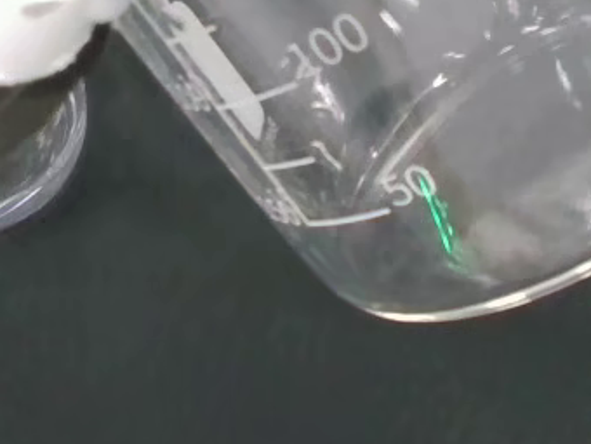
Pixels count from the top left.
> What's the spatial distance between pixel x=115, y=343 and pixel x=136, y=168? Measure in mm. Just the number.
50
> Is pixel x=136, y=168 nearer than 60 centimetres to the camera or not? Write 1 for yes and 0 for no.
1
